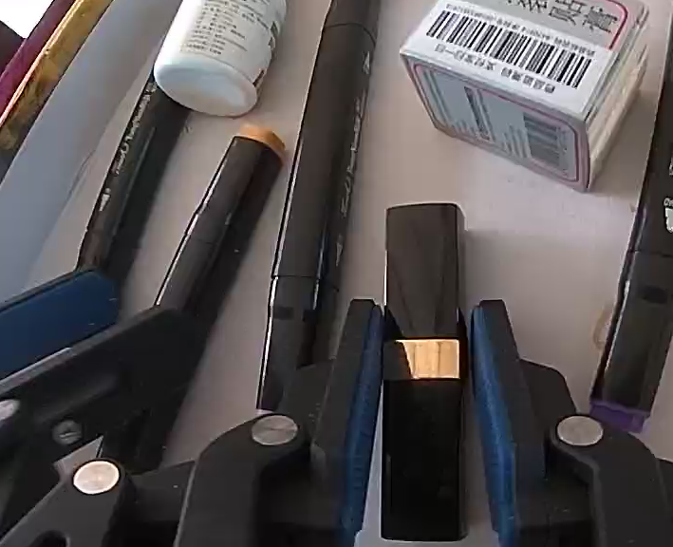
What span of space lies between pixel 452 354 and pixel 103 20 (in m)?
0.163

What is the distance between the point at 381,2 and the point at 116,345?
0.122 metres

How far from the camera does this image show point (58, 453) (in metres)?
0.101

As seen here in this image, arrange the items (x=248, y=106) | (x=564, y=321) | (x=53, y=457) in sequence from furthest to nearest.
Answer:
1. (x=248, y=106)
2. (x=564, y=321)
3. (x=53, y=457)

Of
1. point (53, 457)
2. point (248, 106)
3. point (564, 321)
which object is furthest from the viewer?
point (248, 106)

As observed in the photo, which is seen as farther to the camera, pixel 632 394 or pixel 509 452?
pixel 632 394

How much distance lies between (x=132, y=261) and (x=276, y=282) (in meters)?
0.060

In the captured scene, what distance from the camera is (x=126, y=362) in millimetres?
118

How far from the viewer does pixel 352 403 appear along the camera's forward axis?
0.091 metres

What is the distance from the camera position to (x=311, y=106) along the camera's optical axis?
0.152 metres

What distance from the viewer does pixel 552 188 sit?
5.17 inches

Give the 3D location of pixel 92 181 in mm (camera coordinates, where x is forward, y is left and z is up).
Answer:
(196, 89, 30)

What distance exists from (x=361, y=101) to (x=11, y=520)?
129 millimetres

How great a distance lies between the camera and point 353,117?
149mm

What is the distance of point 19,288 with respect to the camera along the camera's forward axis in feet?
0.637

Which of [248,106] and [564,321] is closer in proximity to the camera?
[564,321]

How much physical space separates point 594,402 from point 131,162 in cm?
14.4

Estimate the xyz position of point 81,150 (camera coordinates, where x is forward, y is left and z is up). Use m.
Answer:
(0.196, 0.094, 0.041)

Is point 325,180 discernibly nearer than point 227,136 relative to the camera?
Yes

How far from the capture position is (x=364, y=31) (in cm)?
15.6

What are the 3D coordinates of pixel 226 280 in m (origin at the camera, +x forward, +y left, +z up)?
(0.156, 0.030, -0.002)

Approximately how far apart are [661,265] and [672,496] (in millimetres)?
54

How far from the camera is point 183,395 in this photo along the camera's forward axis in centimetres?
15.5
